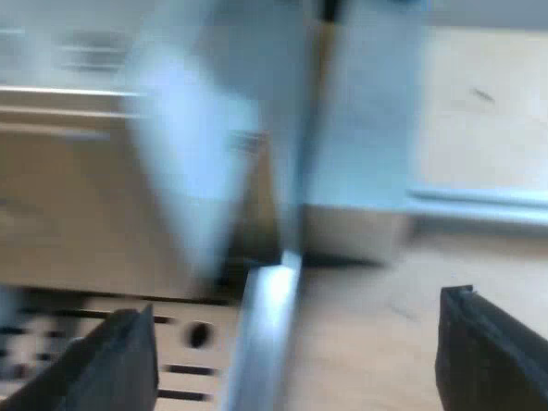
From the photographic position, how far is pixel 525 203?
46.2cm

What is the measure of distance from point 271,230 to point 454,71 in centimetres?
31.8

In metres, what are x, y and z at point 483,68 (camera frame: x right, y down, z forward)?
(0.217, -0.141, 0.589)

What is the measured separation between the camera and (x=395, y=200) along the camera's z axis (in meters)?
0.413

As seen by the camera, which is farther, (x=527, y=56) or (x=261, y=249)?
(x=527, y=56)

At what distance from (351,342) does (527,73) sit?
346mm

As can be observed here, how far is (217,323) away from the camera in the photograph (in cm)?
39.0

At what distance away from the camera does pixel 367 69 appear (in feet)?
1.623

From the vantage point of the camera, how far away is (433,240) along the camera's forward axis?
0.474 meters

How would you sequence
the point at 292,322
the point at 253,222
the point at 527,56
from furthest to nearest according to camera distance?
the point at 527,56 > the point at 292,322 > the point at 253,222

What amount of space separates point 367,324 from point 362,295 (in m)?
0.024

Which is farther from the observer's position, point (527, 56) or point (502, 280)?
point (527, 56)

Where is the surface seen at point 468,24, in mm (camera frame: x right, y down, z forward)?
(216, -201, 633)

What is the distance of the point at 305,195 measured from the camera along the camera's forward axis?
1.361ft

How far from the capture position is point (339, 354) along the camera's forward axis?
0.424 metres

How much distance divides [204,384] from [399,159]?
218mm

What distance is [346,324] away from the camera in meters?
0.438

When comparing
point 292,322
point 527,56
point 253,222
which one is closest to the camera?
point 253,222

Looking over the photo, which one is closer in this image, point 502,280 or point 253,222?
point 253,222

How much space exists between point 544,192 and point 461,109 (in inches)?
4.76

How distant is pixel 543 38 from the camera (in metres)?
0.609

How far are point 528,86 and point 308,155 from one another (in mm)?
274

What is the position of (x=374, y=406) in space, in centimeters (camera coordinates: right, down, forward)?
(7.1, 14.3, 40.1)
